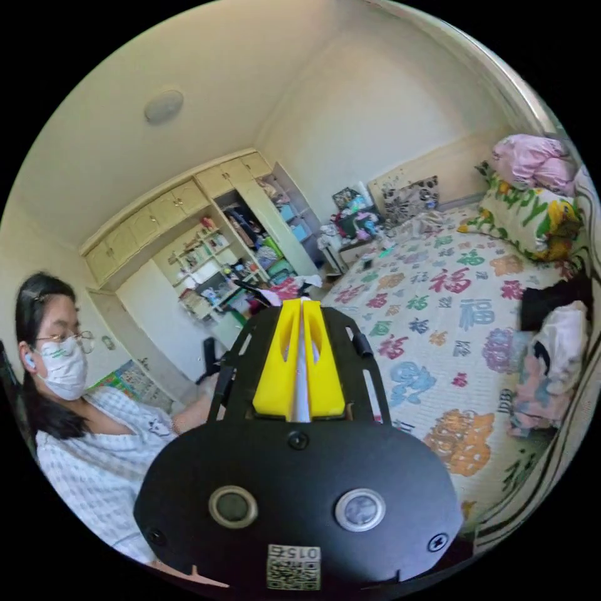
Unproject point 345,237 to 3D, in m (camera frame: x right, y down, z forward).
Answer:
(0.600, -0.953, 2.289)

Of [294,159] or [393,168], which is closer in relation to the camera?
[393,168]

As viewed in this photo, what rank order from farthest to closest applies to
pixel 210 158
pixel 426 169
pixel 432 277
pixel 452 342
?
pixel 210 158 → pixel 426 169 → pixel 432 277 → pixel 452 342

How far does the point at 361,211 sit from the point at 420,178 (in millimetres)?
796

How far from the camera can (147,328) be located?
2.141 meters

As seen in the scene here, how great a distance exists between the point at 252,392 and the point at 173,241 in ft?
10.742

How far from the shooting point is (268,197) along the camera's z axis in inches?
104.55

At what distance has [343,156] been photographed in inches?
70.33

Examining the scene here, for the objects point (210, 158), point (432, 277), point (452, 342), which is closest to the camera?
point (452, 342)

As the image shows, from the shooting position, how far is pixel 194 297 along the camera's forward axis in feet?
7.124

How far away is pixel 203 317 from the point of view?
234.8cm

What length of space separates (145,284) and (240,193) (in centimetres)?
210.3

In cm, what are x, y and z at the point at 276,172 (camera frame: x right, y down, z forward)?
(-46.6, -244.5, 266.4)

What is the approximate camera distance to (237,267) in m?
2.688

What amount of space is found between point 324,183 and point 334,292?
6.459 feet

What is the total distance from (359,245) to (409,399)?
6.237 feet

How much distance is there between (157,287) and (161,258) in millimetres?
471

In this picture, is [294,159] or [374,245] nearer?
[374,245]

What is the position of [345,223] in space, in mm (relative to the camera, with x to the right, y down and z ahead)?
(565, -1076, 2111)

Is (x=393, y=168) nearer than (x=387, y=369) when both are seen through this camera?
No

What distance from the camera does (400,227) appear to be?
1.418 metres

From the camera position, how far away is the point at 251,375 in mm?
70

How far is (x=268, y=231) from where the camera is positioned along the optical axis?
2661 mm
